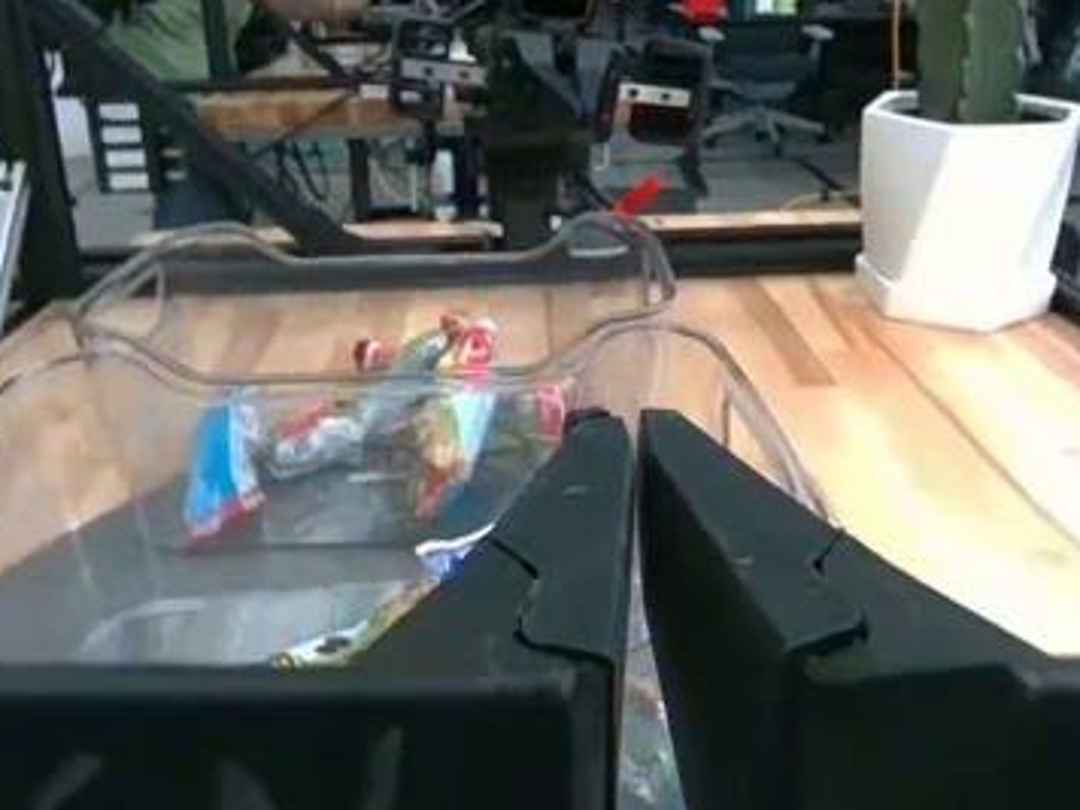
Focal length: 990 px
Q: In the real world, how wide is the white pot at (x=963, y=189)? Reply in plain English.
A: In reality, the white pot at (x=963, y=189) is 4.8 in wide.
